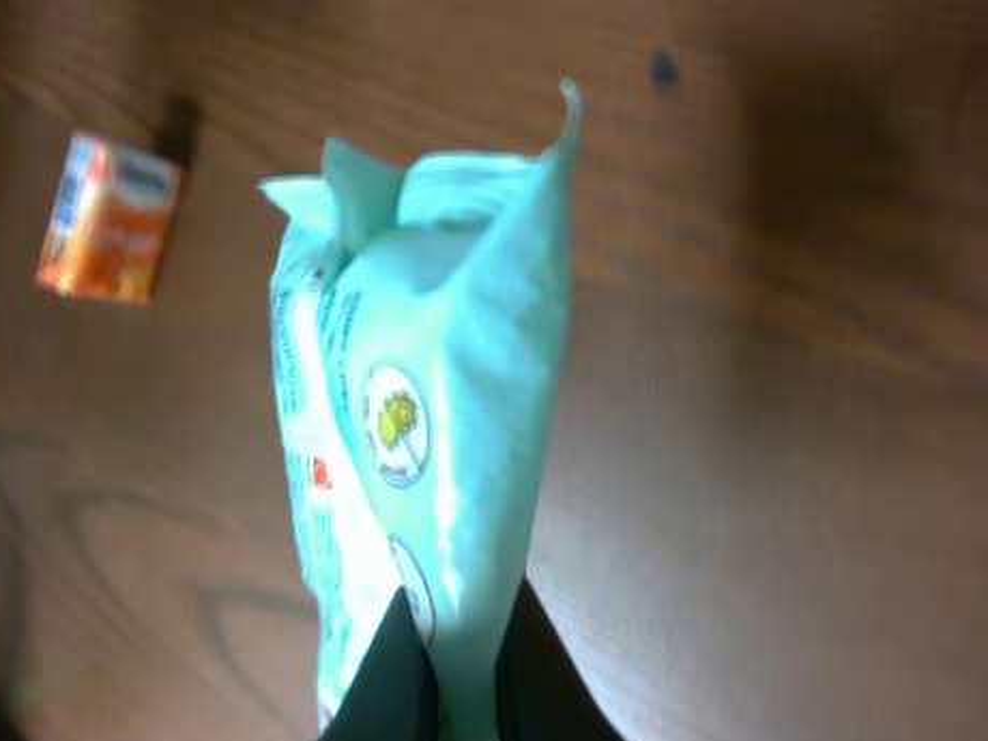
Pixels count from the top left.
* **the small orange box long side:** 7.3 cm
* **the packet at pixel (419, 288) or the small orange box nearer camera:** The packet
